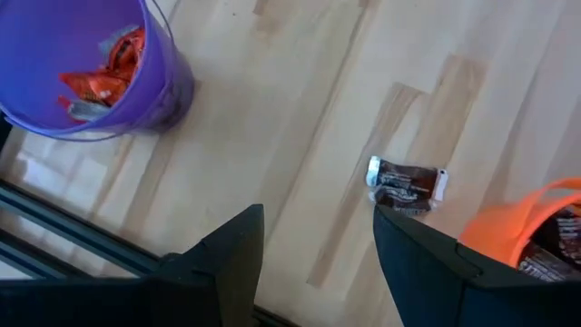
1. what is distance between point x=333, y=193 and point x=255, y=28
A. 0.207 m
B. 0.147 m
A.
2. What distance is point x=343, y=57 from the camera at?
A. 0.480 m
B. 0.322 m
B.
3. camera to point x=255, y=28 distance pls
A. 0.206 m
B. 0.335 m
B.
